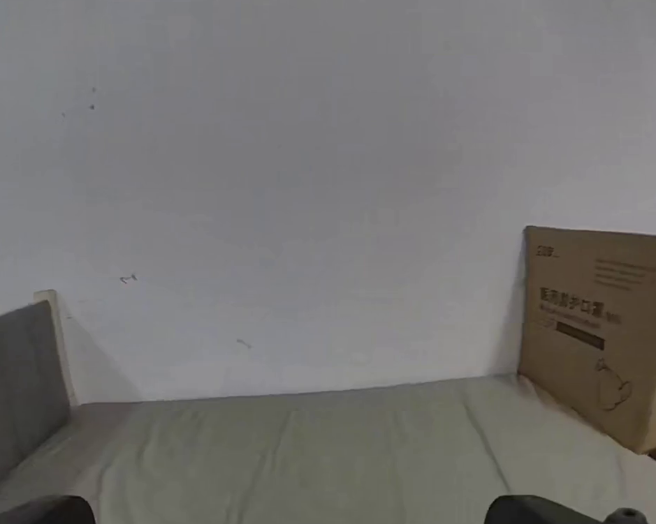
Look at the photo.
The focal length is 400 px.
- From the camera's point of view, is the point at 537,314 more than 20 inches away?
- Yes.
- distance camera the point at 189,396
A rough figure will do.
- 1.12 meters.
